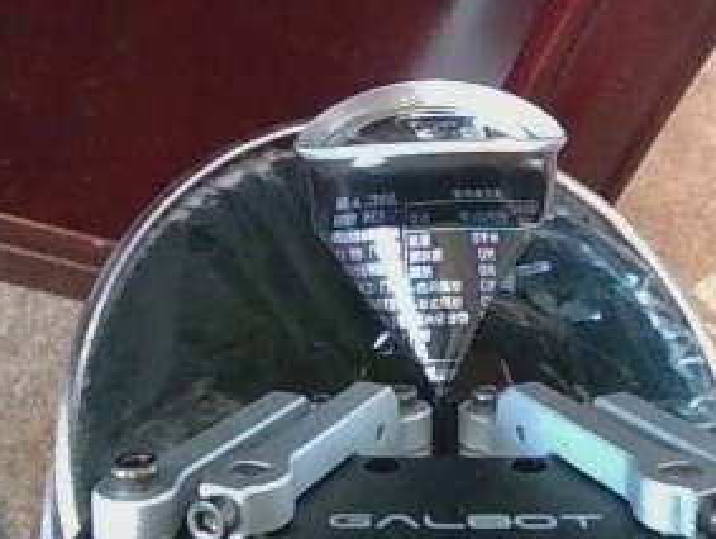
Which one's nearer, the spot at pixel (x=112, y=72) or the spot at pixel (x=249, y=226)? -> The spot at pixel (x=249, y=226).
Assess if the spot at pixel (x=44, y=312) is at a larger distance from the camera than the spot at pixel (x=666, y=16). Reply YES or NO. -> YES.
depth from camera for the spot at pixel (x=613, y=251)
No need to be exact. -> 370 millimeters.
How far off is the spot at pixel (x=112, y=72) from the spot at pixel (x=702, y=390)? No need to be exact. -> 373 millimeters.
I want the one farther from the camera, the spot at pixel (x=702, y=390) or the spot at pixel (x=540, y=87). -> The spot at pixel (x=540, y=87).
